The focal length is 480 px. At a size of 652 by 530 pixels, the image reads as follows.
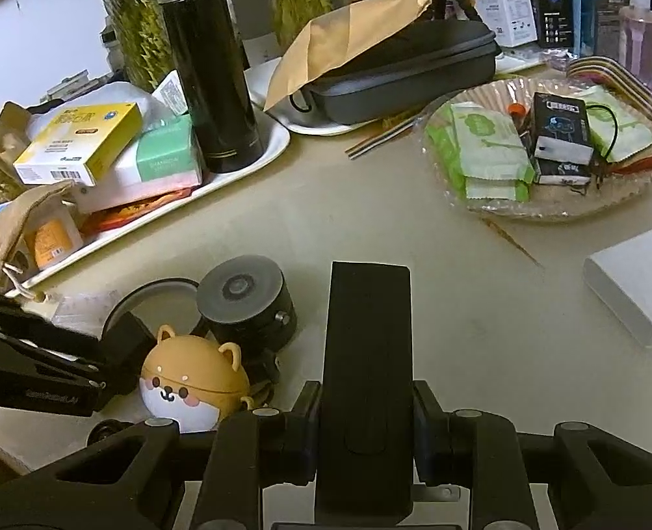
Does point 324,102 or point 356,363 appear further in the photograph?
point 324,102

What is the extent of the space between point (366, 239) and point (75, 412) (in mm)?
246

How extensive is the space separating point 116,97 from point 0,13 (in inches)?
26.44

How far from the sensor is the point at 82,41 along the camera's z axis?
2.910ft

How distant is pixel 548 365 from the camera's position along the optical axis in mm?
263

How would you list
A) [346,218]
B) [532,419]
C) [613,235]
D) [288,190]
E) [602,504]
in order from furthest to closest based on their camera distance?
[288,190] > [346,218] > [613,235] > [532,419] > [602,504]

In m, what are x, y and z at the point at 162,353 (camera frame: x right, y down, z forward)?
(-0.093, 0.049, 0.263)

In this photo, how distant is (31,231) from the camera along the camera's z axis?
38.7 cm

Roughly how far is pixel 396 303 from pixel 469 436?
0.057 metres

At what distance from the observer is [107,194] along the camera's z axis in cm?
44.8

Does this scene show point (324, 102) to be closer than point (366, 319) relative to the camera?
No

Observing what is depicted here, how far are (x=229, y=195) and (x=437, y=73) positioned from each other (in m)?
0.241

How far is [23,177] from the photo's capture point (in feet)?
1.414

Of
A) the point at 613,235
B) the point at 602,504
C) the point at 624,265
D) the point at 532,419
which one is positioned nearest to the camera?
the point at 602,504

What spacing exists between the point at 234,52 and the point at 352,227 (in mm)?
210

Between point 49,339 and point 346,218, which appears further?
point 346,218

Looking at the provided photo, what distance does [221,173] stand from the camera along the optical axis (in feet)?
1.615

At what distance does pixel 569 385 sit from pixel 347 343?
18.6cm

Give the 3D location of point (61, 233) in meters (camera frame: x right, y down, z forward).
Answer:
(-0.247, -0.030, 0.405)

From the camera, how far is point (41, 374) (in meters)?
0.214

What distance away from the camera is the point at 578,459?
0.073 meters

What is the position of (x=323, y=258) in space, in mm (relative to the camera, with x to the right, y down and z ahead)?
(-2, -5, 374)

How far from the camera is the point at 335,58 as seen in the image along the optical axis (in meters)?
0.436
